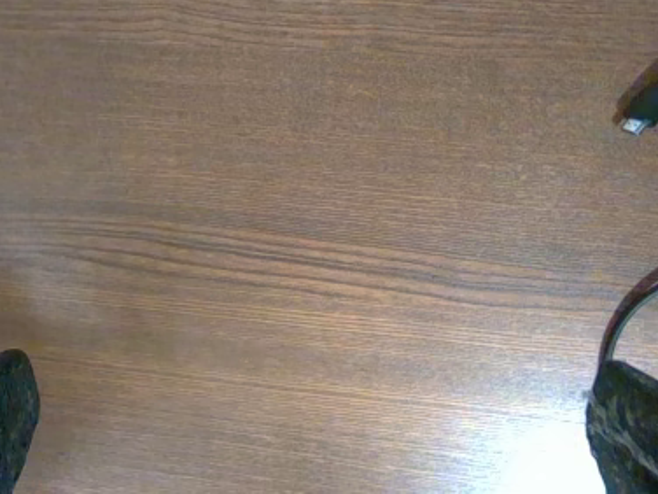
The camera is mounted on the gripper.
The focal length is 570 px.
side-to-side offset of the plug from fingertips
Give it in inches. 8.6 right
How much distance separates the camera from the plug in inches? 14.9
